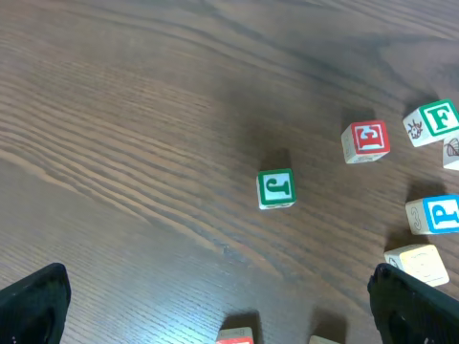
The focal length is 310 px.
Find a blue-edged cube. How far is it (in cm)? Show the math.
Position in the image: (436, 213)
Opposite edges: (433, 196), (439, 233)
Span in pixels = sqrt((439 - 433)^2 + (233 - 196)^2) = 37 px
Real span ≈ 3.0 cm
Depth = focal length * real span / span in pixels = 310 * 3.0 / 37 = 25.1 cm
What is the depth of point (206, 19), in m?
0.350
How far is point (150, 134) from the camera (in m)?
0.324
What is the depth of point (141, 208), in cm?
30.7
